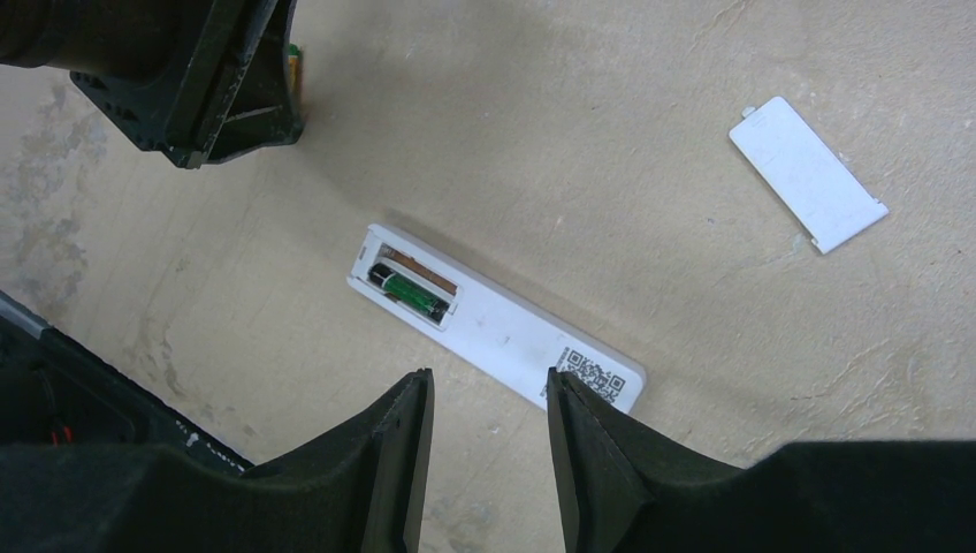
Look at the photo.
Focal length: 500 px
In the direction the gripper is pointing, how far off is the green battery @ (388, 279), in inches? Return JSON.

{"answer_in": 3.4}

How far must the arm move sideways so the gripper is aligned with the green battery @ (388, 279), in inches? Return JSON. Positive means right.

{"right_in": -2.0}

